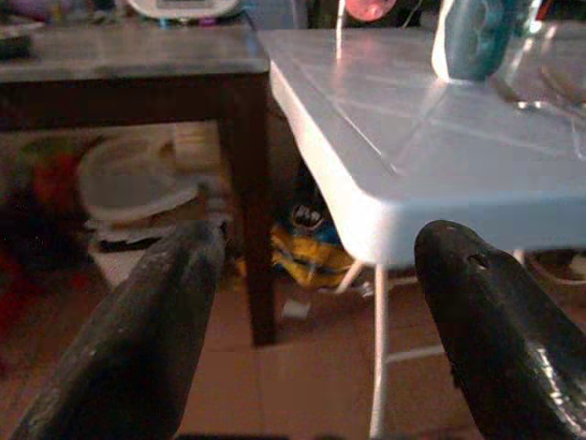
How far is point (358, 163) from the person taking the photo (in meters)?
0.232

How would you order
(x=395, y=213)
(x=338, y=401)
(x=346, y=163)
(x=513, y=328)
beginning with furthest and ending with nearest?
1. (x=338, y=401)
2. (x=346, y=163)
3. (x=395, y=213)
4. (x=513, y=328)

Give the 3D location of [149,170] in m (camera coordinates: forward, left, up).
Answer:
(0.935, 0.368, 0.123)

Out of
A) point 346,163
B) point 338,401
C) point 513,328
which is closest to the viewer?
point 513,328

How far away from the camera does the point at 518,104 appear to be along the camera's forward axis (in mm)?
335

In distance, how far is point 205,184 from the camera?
95.6 centimetres

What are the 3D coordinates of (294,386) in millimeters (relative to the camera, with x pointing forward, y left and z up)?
(899, 4, -404)

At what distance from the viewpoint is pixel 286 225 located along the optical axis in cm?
93.4

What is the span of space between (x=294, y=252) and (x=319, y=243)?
0.065 meters

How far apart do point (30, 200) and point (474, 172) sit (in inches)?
42.77

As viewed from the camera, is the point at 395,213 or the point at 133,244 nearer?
the point at 395,213

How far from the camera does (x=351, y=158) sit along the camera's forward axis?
0.239m

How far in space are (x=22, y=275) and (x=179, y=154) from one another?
0.573 meters

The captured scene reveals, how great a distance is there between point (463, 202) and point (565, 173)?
0.255ft

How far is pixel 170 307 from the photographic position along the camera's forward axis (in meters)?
0.066

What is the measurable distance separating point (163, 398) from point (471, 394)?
0.188 feet

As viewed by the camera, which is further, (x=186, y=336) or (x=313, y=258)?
(x=313, y=258)

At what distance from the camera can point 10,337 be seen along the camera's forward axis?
3.257 feet

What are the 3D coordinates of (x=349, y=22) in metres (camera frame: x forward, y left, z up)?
(0.799, -0.115, 0.426)

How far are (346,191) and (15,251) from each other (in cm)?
114.2

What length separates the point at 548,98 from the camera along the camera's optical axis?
1.157 feet

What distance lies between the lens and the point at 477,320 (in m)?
0.067
